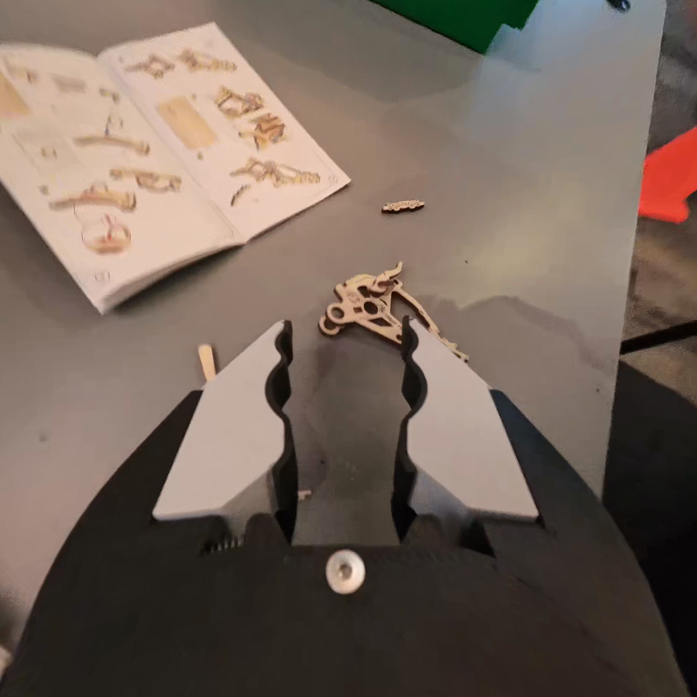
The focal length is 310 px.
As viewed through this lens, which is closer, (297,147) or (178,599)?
(178,599)

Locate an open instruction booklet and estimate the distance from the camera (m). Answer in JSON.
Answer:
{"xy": [143, 154], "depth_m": 0.190}

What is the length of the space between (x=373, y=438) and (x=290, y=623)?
0.139 meters

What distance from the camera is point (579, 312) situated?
0.234 m

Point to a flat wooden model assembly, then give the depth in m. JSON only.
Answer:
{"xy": [372, 307], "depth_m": 0.198}

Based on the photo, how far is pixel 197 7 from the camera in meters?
0.242

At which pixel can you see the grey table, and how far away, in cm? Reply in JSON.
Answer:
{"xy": [499, 182], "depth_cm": 25.5}

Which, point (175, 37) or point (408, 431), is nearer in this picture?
point (408, 431)

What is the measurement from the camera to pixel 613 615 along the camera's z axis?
0.047 metres

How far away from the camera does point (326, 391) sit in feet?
0.598

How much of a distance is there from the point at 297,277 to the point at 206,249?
2.09 inches

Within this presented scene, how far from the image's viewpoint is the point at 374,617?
0.044m

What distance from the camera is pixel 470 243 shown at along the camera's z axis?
0.232 metres

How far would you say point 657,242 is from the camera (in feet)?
4.270

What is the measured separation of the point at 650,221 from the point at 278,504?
6.201 ft

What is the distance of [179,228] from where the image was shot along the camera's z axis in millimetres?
178

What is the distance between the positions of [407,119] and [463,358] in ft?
0.650

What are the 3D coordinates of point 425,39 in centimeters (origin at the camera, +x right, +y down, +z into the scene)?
(6.9, -27.4, 28.5)

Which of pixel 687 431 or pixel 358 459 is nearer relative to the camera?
pixel 358 459

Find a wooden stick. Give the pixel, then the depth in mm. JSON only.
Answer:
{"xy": [207, 360], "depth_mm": 170}

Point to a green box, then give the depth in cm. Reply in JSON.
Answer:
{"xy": [451, 8], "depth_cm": 27.2}

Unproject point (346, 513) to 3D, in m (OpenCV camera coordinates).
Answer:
(-0.001, 0.089, 0.166)
